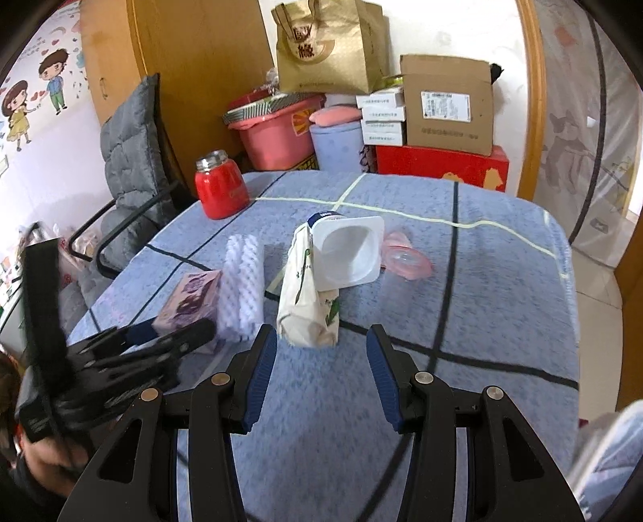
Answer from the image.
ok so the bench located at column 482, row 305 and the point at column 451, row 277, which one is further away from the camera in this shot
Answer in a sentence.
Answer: The point at column 451, row 277 sits farther back.
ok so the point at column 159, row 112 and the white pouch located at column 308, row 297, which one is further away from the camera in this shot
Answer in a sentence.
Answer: The point at column 159, row 112 sits farther back.
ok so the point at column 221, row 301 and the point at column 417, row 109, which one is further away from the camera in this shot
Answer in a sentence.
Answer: The point at column 417, row 109 sits farther back.
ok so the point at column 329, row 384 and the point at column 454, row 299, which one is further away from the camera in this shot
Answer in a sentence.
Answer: The point at column 454, row 299 sits farther back.
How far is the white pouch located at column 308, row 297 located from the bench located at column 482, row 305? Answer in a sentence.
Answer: It comes to 0.144 m.
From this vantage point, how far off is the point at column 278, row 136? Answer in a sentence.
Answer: It's 0.677 m away.
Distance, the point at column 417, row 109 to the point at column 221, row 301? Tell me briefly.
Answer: roughly 0.641 m
